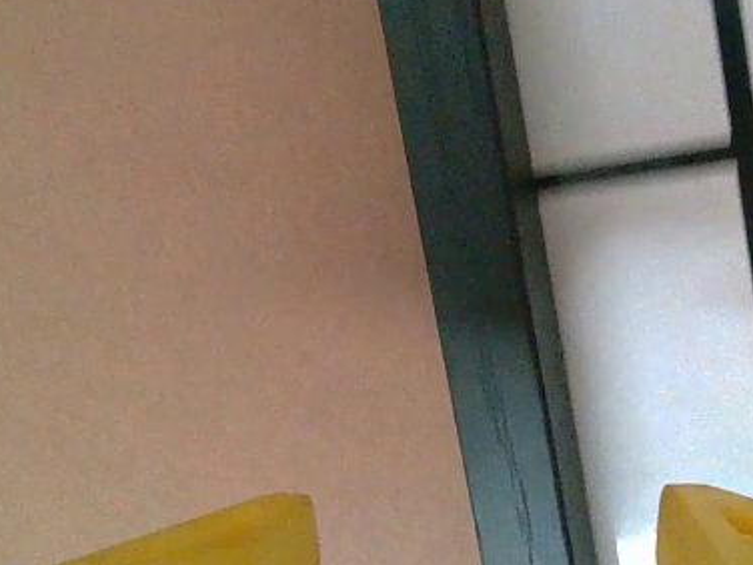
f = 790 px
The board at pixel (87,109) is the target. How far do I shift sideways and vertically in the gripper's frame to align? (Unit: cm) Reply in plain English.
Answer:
To line the gripper up with the board at pixel (87,109) in its own frame, it should move 7.6 centimeters left and 2.7 centimeters up.
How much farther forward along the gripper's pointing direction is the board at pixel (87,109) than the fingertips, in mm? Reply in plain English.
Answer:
Counting only the direction the gripper points, the board at pixel (87,109) is ahead of the jaw tips by 79 millimeters.
